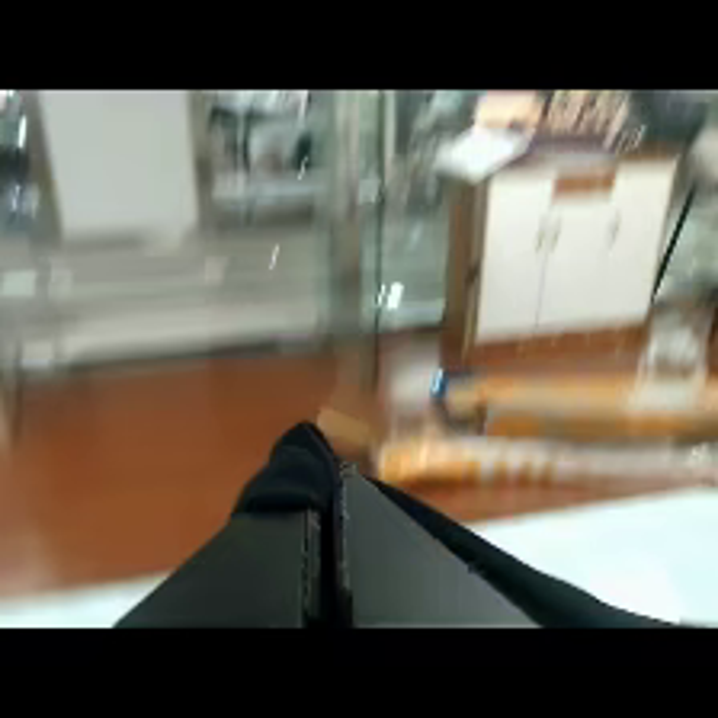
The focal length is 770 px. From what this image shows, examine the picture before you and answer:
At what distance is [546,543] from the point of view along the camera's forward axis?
110.7cm

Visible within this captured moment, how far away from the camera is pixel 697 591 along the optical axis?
1.02 metres

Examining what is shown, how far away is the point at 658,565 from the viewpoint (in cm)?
106.7

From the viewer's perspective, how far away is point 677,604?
1.00 metres

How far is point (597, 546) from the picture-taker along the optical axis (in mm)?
1103

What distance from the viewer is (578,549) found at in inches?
43.18

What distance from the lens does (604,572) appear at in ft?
3.45

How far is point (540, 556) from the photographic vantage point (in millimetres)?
1081
